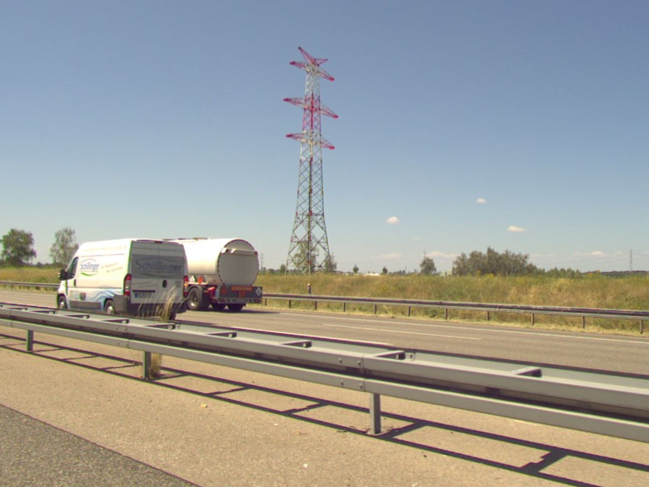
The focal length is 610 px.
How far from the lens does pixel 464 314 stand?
2706cm

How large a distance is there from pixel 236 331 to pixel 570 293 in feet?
53.7

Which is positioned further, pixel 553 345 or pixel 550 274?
pixel 550 274

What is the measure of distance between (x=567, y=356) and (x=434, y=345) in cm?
296

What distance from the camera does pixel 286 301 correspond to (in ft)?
86.1

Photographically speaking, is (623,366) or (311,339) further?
(311,339)

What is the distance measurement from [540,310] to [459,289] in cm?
710

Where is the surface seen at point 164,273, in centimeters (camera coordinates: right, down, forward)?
(-408, 75, 1574)

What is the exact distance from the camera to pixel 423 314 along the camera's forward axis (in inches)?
1130

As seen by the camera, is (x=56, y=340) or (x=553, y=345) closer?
(x=56, y=340)

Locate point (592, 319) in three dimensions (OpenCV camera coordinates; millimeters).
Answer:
(10576, 2899, 23321)

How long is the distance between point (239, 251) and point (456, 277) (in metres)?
18.2

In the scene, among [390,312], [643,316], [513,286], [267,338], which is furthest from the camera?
[390,312]

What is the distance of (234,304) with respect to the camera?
16.3 metres

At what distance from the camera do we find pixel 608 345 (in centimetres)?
1497

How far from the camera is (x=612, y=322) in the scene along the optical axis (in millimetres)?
22642

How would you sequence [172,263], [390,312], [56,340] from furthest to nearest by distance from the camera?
[390,312] > [172,263] > [56,340]

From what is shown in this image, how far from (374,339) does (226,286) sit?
4224mm

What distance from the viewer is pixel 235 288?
53.6ft

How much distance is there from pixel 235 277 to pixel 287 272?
34.3 feet

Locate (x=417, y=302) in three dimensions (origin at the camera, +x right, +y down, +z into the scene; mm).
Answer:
(4160, 2561, 26567)

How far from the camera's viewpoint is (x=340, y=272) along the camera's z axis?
1552 inches

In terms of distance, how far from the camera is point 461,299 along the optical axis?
28.8 m
